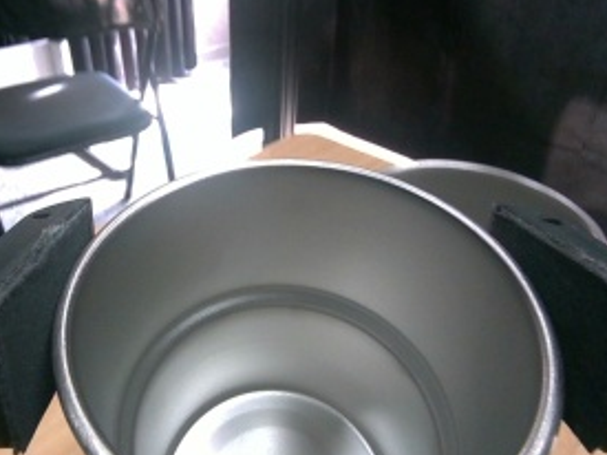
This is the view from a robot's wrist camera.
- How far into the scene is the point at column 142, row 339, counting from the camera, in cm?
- I'd say 9.4 cm.
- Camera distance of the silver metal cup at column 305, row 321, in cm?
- Its depth is about 12.2 cm.
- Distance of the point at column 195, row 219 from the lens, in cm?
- Estimated at 9.6 cm.
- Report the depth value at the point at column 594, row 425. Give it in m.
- The point at column 594, row 425 sits about 0.081 m away.
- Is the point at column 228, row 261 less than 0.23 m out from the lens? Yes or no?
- Yes
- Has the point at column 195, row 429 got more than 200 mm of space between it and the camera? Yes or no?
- No
